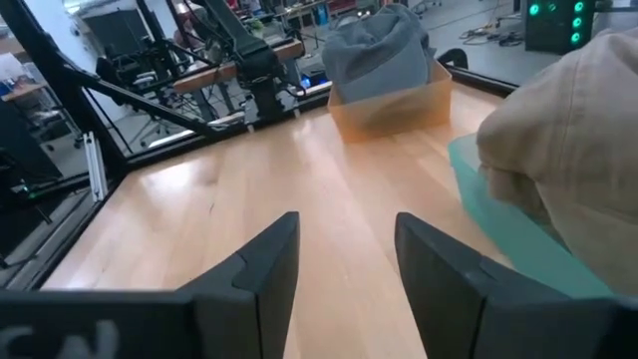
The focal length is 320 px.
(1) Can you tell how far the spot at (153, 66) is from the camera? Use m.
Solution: about 2.187 metres
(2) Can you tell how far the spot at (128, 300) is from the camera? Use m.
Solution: about 0.035 metres
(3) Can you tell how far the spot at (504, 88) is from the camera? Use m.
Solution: about 0.548 metres
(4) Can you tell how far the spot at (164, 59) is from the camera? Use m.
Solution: about 2.209 metres
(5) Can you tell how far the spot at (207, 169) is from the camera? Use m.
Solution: about 0.632 metres
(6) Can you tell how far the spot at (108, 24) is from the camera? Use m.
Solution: about 2.257 metres
